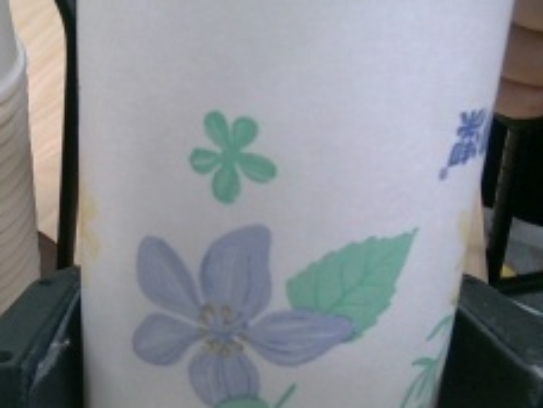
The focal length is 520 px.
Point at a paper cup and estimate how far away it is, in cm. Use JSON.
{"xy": [289, 96], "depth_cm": 4.9}
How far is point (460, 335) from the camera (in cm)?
7.4
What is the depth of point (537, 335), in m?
0.07
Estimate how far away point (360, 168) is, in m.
0.05
